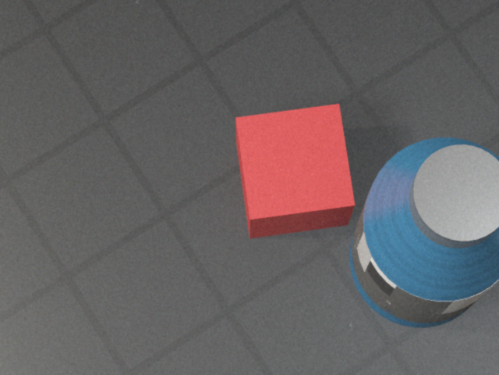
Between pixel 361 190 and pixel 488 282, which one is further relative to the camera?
pixel 361 190

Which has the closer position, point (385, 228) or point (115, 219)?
point (385, 228)

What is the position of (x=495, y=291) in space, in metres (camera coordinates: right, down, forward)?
(0.093, 0.039, 0.582)

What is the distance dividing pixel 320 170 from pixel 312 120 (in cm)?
1.9

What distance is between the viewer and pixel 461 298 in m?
0.508

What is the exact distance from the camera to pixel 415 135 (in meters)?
0.595

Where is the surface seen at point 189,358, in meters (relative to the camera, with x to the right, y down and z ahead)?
(-0.023, 0.064, 0.576)

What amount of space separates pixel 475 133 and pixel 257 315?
0.362ft

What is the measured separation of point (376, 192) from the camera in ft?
1.643

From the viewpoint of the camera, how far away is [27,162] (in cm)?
59.2

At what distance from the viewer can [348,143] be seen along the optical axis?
0.594m

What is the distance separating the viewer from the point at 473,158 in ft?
1.540

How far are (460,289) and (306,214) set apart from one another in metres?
0.079

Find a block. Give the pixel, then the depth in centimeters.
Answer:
(294, 171), 55.3 centimeters

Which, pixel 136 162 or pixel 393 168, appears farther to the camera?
pixel 136 162

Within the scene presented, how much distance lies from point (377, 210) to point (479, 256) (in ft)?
0.120

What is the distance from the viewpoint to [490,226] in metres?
0.465

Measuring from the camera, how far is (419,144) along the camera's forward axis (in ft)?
1.657
